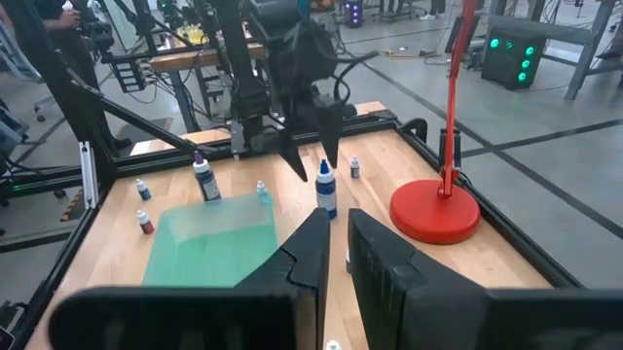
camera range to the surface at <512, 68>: 3.4 metres.
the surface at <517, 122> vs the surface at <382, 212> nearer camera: The surface at <382, 212>.
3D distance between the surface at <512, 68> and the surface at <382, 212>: 3.7 metres.
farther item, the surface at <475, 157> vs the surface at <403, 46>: The surface at <403, 46>.
